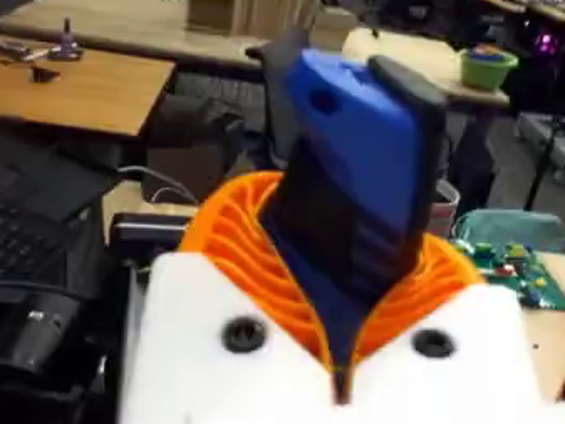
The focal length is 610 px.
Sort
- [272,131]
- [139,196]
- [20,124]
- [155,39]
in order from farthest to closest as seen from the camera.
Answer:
[155,39]
[272,131]
[20,124]
[139,196]

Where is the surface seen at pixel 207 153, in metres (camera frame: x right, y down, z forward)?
(-0.149, -0.118, 1.229)

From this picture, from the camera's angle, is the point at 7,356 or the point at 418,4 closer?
the point at 7,356

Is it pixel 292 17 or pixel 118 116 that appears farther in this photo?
pixel 292 17

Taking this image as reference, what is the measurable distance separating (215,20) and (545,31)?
2.742m

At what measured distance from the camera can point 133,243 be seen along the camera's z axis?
0.977 feet

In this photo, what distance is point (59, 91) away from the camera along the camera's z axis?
1525 mm

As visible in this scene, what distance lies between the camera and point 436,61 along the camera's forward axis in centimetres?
252.3

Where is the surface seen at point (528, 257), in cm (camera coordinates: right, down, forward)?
(38.0, 7.0, 93.1)

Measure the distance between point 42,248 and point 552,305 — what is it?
0.666 m

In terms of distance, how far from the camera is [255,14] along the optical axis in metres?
2.411

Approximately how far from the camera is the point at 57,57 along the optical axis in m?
1.741

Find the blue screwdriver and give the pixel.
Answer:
(357,166)

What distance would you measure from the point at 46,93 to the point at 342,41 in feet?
4.250

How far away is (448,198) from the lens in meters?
1.138

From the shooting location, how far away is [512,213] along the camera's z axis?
4.038ft

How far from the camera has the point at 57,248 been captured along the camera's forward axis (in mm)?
735

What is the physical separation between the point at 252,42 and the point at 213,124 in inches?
22.39
